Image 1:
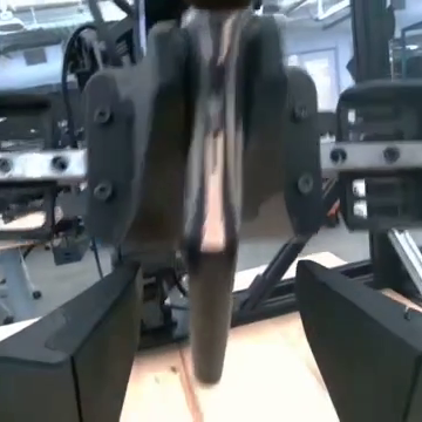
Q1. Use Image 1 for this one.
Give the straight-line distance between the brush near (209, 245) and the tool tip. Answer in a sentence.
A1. The distance from the fingertips to the brush near (209, 245) is 2.2 cm.

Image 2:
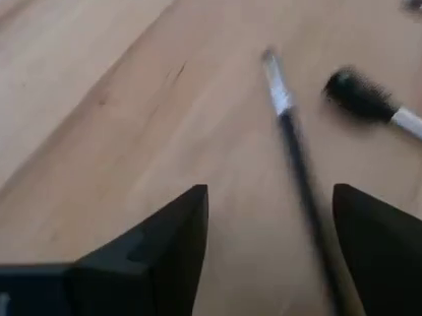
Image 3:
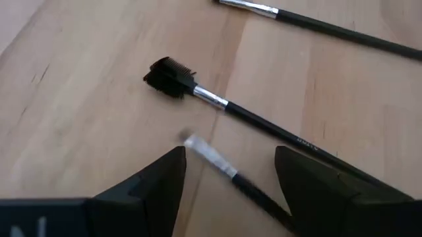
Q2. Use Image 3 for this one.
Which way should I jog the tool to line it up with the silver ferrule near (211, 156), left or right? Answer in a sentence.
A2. The silver ferrule near (211, 156) lies to the gripper's left.

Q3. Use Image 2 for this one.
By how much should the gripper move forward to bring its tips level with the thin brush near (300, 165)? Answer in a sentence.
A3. Along the tool axis, the thin brush near (300, 165) sits beyond the tool tip by 2.4 cm.

